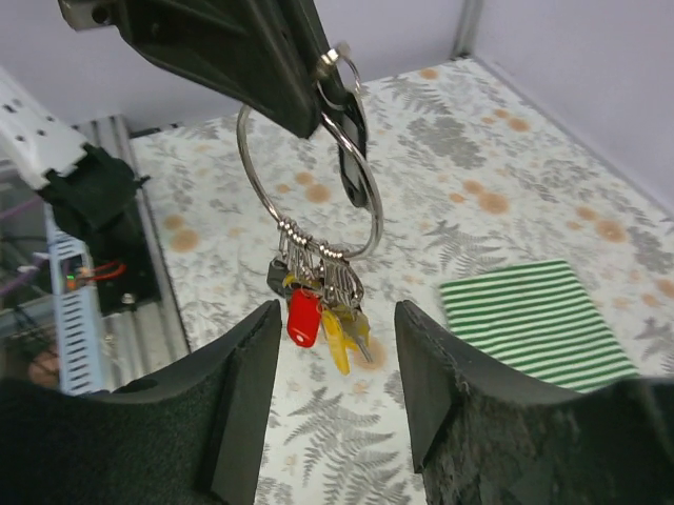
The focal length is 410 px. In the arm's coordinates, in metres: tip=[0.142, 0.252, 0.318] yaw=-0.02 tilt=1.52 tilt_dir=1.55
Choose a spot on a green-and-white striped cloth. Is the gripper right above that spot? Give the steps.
Green-and-white striped cloth: pixel (530, 316)
Going straight down, the gripper lands at: (331, 470)
Offset right in the picture ≈ 0.237 m
Offset up in the picture ≈ 0.170 m
Picture right, in the arm's axes = (cos(yaw), sin(yaw)) = (cos(-0.02), sin(-0.02)) = (1.000, -0.020)
Picture up, in the arm's axes = (-sin(yaw), cos(yaw)) = (0.020, 1.000)
Move = offset right × picture right + offset up × picture up = 0.237 × (1.000, -0.020) + 0.170 × (0.020, 1.000) = (0.240, 0.165) m
Goal = tip + move = (0.142, 0.252) + (0.240, 0.165) = (0.382, 0.417) m
Distance to move = √(0.240² + 0.165²) = 0.291 m
Lined up (within 0.02 m)? 0.291 ≥ 0.02, so no
